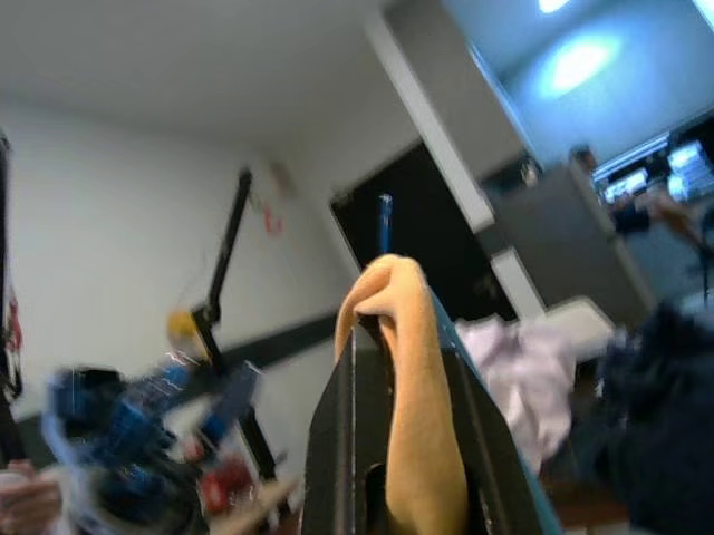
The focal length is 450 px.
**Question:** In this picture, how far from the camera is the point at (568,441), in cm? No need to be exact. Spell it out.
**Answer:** Seventy-one centimetres

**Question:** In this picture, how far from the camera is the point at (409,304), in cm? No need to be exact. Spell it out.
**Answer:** Eight centimetres

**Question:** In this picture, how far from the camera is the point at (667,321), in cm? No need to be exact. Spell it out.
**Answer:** Seventy centimetres

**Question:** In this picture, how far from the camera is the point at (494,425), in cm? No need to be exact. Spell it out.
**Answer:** Seven centimetres

